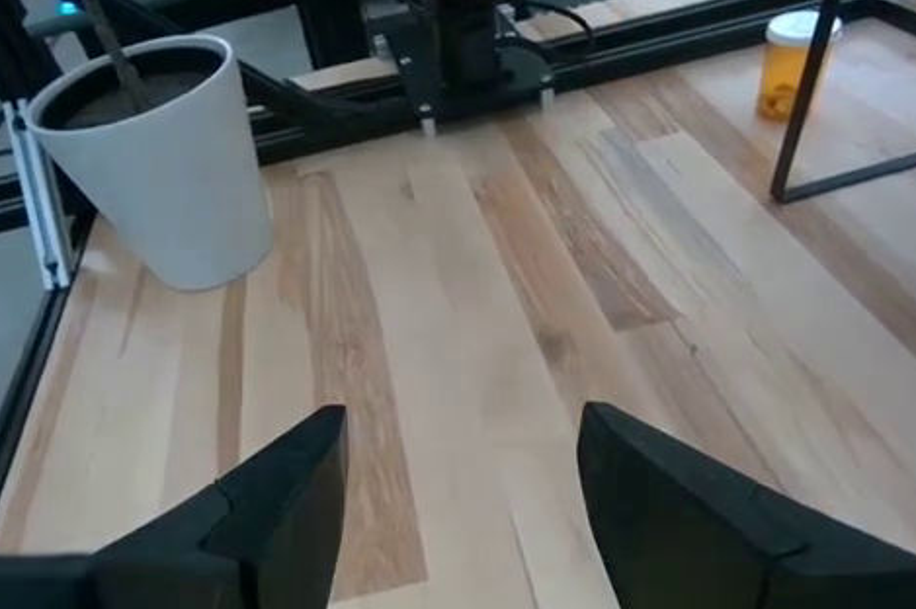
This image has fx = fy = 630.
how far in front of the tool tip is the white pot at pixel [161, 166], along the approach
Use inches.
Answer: About 12 inches, forward only.
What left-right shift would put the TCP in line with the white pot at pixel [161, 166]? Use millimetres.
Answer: Looks like 160 millimetres left.
